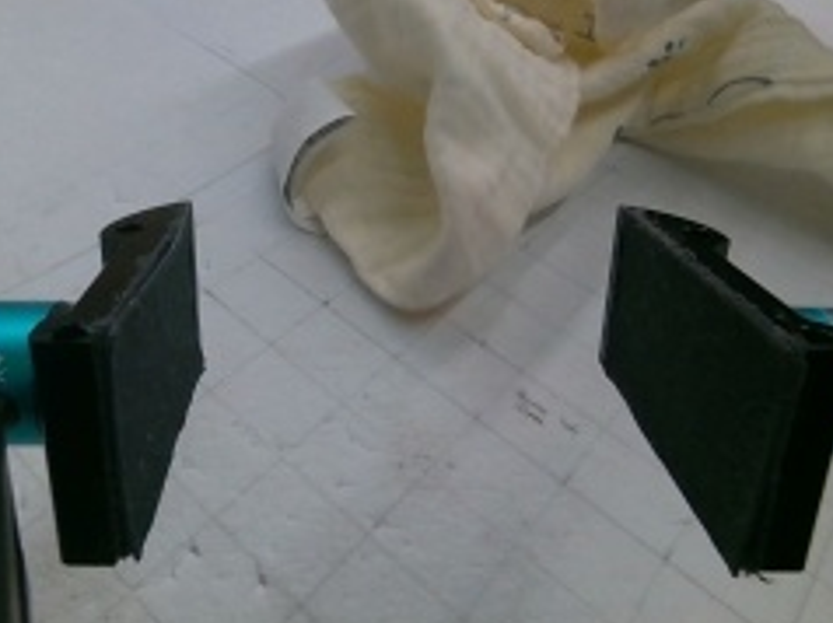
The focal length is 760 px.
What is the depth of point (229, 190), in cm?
22.9
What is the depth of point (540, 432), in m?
0.175
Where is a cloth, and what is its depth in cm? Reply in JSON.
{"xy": [516, 75], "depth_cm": 20.5}
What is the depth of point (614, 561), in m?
0.154
